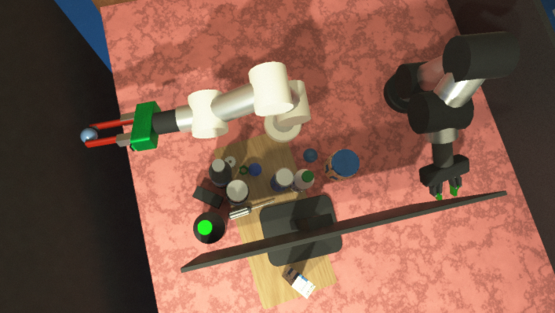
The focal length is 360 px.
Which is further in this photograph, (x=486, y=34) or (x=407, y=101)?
(x=407, y=101)

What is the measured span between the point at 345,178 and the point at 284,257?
0.931ft

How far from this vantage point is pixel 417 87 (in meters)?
1.034

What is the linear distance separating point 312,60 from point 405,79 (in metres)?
0.294

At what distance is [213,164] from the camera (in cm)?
84.5

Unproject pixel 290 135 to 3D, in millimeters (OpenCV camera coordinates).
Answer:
(39, -62, 1085)

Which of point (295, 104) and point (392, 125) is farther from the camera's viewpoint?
point (392, 125)

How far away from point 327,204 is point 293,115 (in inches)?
12.92

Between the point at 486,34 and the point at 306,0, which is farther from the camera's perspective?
the point at 306,0

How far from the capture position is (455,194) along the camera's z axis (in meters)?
1.016

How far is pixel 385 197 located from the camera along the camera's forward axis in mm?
1117

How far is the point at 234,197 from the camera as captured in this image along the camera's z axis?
91.5 cm

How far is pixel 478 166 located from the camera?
1170 millimetres

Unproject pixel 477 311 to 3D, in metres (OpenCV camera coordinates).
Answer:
(0.576, 0.447, 1.080)

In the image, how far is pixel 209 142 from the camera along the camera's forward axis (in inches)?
42.92

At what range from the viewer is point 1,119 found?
654 millimetres

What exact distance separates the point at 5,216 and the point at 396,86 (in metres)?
1.022

